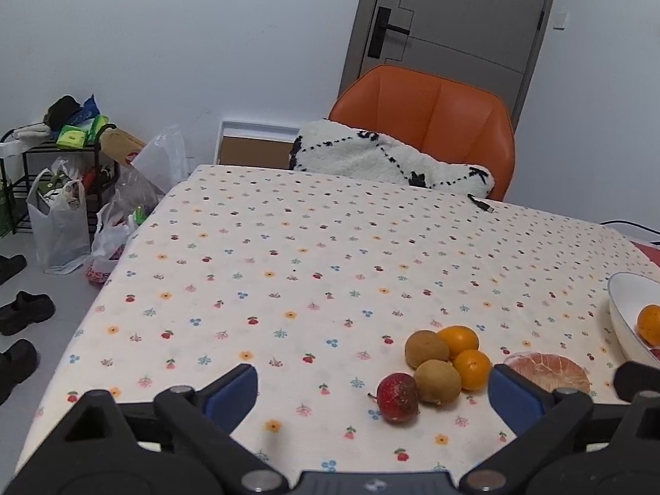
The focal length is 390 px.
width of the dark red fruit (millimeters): 21
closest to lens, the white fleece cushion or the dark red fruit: dark red fruit
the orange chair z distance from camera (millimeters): 947
